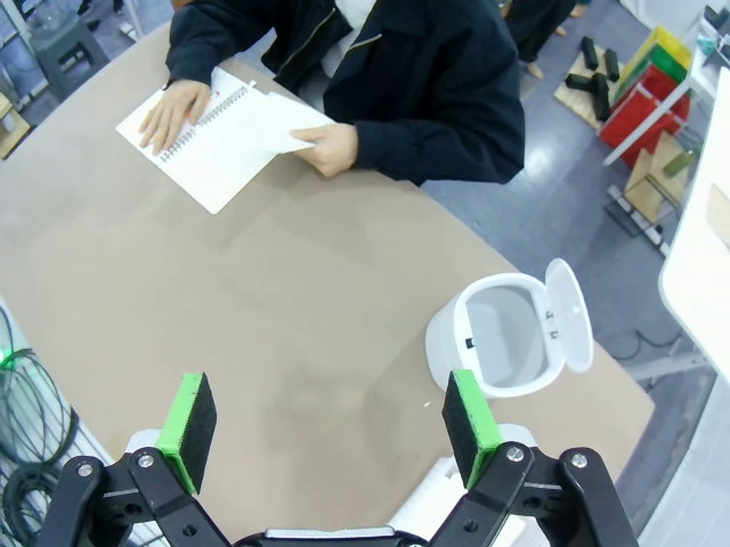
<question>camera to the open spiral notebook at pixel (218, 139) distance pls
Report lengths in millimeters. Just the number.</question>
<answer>605</answer>
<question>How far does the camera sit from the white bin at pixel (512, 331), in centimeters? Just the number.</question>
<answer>54.2</answer>
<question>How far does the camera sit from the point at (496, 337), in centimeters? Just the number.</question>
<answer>55.7</answer>
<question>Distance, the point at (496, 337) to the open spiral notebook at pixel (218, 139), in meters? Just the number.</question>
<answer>0.520</answer>
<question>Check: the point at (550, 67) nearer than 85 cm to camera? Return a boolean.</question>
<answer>False</answer>
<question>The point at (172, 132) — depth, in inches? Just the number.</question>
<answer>22.9</answer>
